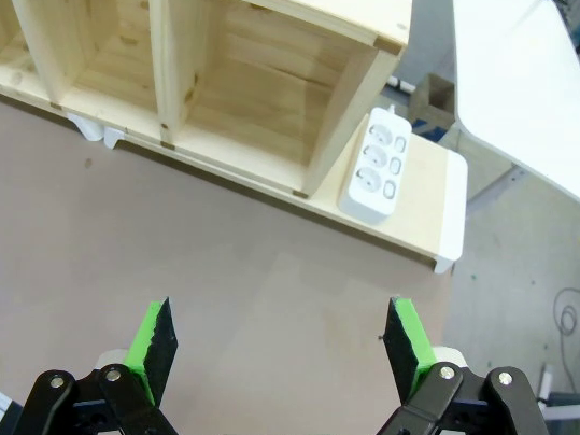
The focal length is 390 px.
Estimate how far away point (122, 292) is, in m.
0.476
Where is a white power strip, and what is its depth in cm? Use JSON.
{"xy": [378, 163], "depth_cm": 52.9}
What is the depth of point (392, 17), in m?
0.277
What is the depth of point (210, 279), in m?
0.507
